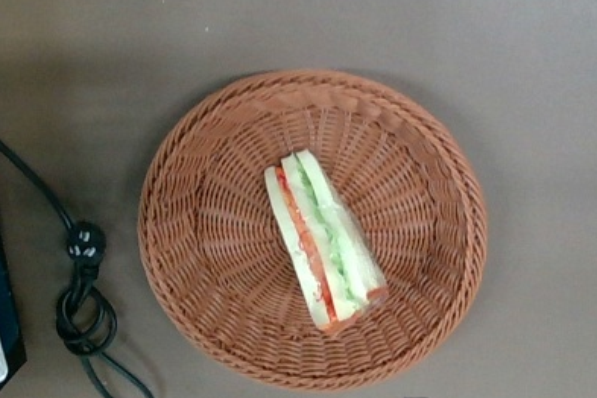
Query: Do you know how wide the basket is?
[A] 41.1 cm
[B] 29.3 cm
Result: B
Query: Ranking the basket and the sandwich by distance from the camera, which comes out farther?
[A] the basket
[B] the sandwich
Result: A
